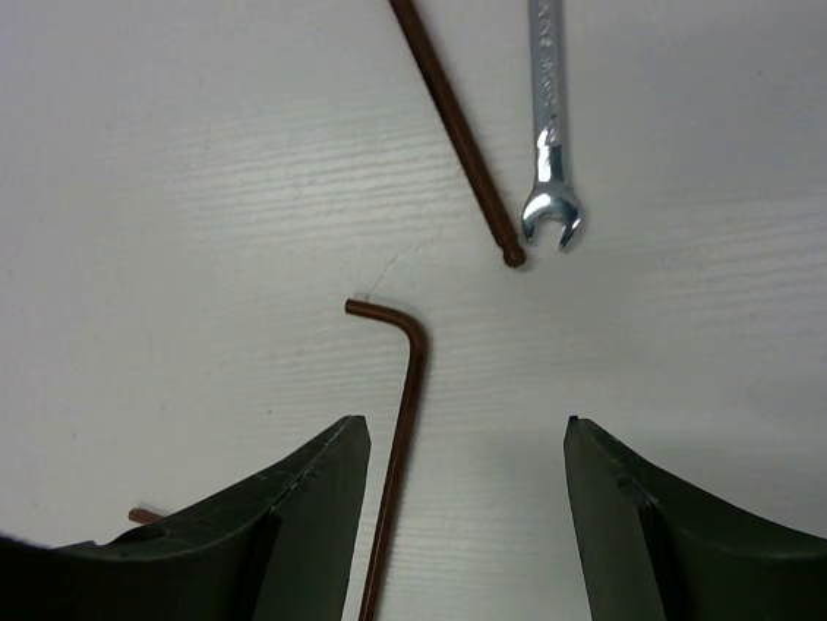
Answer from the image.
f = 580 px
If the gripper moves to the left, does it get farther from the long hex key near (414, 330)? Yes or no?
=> no
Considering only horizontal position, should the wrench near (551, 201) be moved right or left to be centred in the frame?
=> left
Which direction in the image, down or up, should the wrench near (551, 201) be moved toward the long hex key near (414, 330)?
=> down
